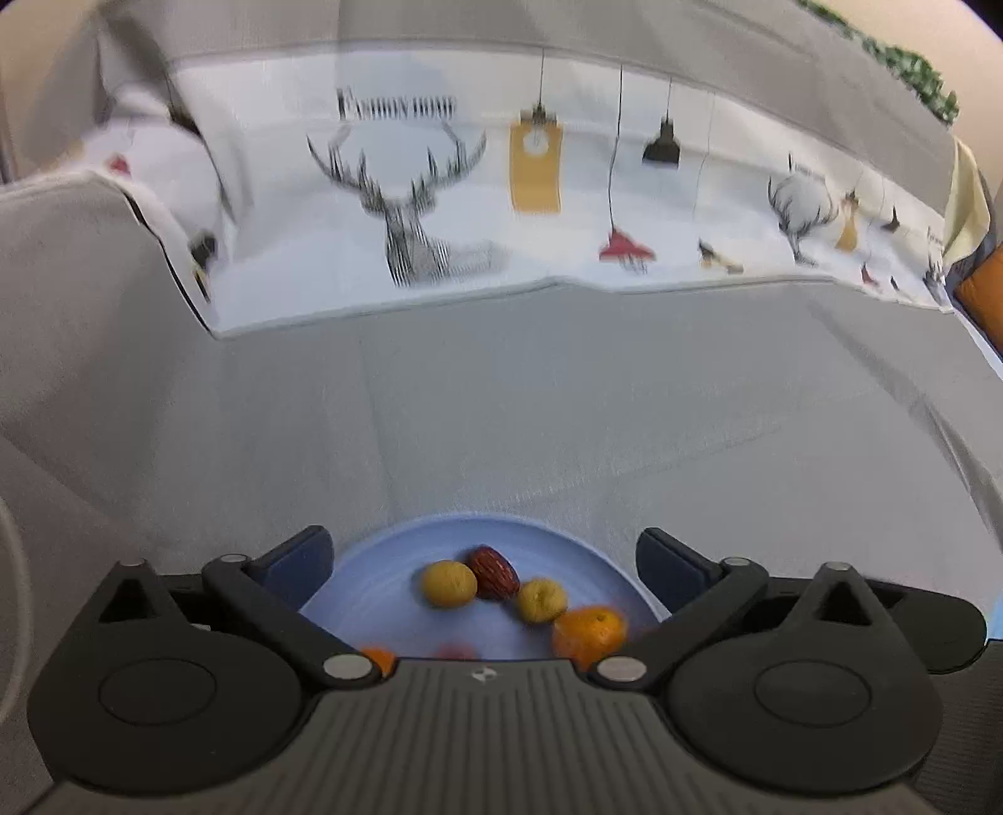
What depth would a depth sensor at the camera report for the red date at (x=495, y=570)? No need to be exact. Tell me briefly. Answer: Its depth is about 0.22 meters.
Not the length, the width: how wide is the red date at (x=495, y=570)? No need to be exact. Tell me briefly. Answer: I'd say 0.02 meters.
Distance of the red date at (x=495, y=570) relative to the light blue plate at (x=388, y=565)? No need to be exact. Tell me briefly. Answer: Close to 0.06 meters.
